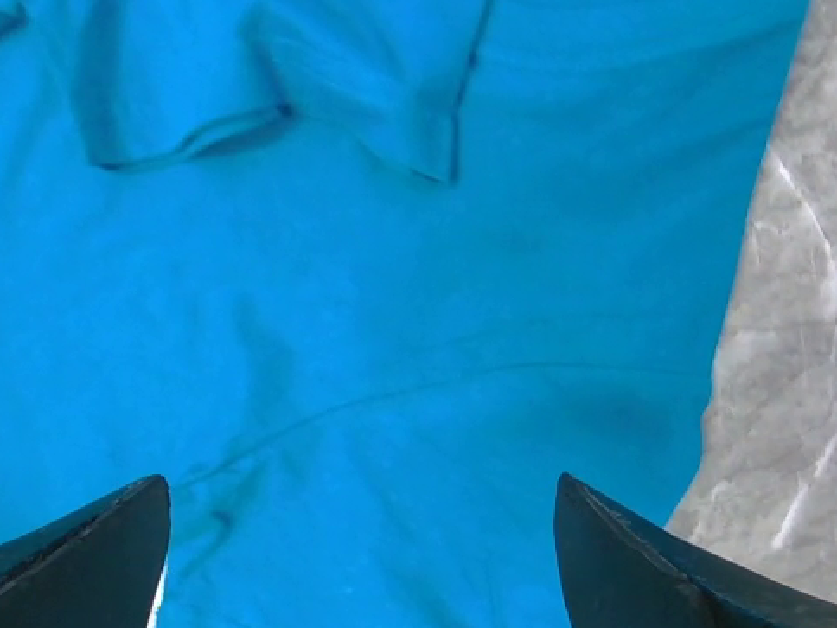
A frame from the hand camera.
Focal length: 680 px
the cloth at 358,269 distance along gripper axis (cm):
12.0
